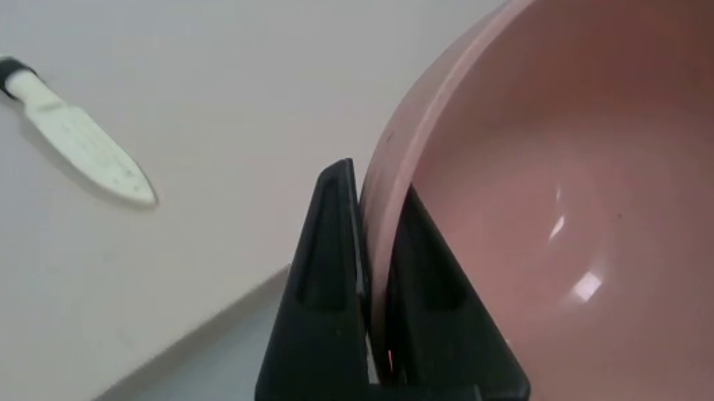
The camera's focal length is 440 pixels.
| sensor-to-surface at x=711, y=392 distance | 14.0 centimeters |
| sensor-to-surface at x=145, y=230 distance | 20.5 centimeters |
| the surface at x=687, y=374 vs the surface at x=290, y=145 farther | the surface at x=290, y=145 |
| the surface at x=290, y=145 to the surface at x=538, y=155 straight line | 15.5 centimeters |
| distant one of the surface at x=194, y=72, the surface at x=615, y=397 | the surface at x=194, y=72 |
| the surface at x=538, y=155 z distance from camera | 14.8 centimeters |
